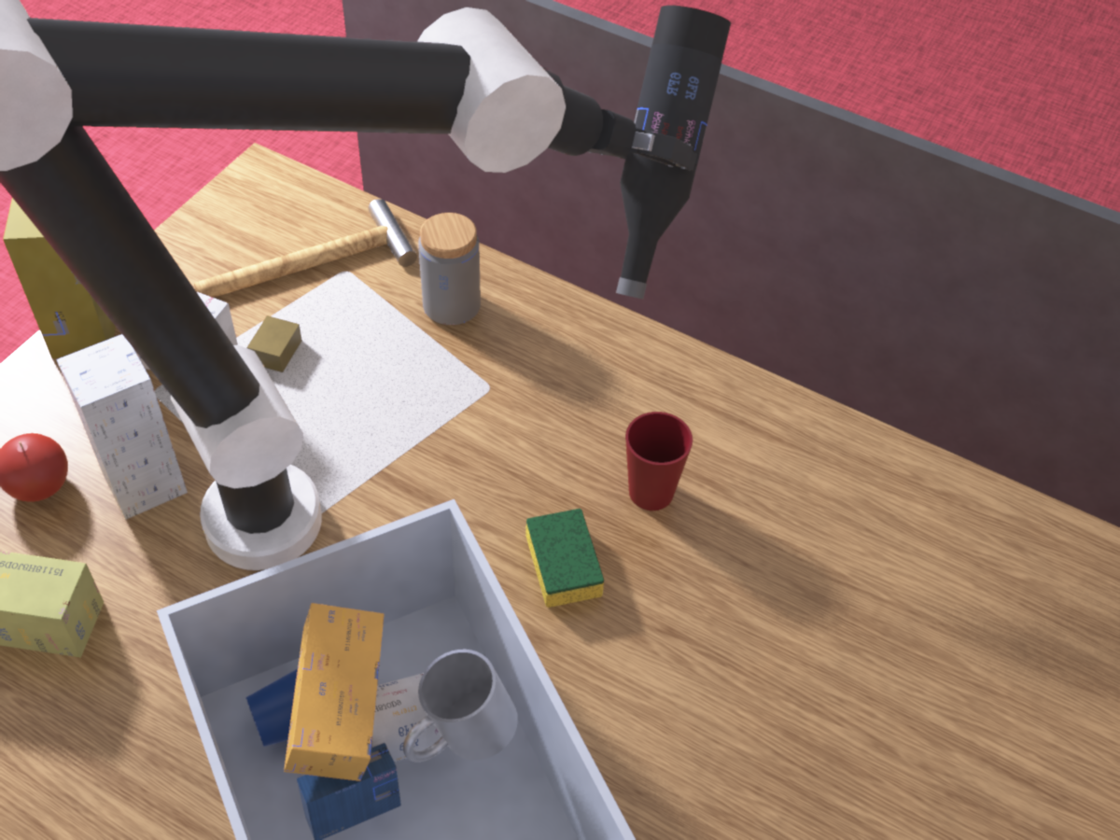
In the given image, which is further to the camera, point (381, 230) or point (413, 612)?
point (381, 230)

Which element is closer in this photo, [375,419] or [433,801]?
[433,801]

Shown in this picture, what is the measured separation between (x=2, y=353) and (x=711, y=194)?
4.763ft

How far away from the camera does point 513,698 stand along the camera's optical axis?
4.421ft

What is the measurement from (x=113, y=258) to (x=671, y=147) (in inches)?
21.08

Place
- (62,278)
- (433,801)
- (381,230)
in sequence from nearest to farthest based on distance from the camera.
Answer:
(433,801), (62,278), (381,230)

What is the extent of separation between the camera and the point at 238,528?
1.457 metres

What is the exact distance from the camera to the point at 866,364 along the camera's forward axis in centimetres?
192.0

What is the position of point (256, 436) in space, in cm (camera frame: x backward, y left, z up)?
(-130.9, 29.8, -1.6)

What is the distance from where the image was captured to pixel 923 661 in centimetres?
142.4

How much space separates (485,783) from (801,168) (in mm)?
891

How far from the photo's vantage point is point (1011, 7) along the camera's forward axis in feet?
10.942

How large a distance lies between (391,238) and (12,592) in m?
0.672

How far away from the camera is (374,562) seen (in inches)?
52.46

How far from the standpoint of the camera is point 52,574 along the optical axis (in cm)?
136.7

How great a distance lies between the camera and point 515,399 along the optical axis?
1.631m

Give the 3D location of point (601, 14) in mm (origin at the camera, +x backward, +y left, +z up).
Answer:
(-3264, -101, 991)
